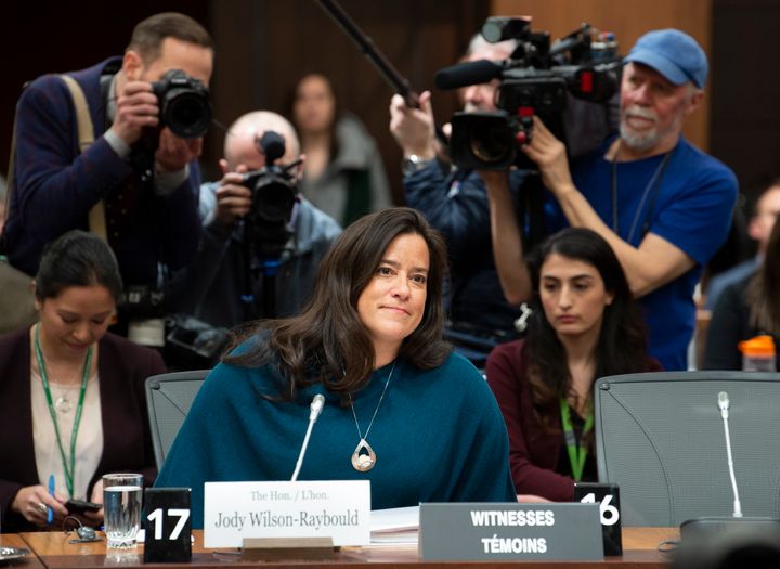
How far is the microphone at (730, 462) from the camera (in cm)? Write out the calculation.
Edges: (722, 391), (736, 517)
True span across the view ≈ 28.0 cm
Apparent span = √((736 - 722)² + (517 - 391)²) = 127 px
Focal length ≈ 2710 px
Depth = focal length · true span / apparent span = 2710 · 28.0 / 127 = 597.5 cm
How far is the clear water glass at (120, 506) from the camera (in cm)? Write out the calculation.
Edges: (123, 472), (123, 549)
True span across the view ≈ 12.9 cm
Apparent span = 549 - 472 = 77 px
Depth = focal length · true span / apparent span = 2710 · 12.9 / 77 = 454.0 cm
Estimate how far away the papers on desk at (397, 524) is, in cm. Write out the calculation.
Edges: (369, 526), (419, 526)
True span across the view ≈ 8.7 cm
Apparent span = 419 - 369 = 50 px
Depth = focal length · true span / apparent span = 2710 · 8.7 / 50 = 471.5 cm
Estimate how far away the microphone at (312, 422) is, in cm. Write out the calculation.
Edges: (321, 393), (290, 480)
True span across the view ≈ 17.8 cm
Apparent span = √((321 - 290)² + (480 - 393)²) = 92 px
Depth = focal length · true span / apparent span = 2710 · 17.8 / 92 = 524.3 cm
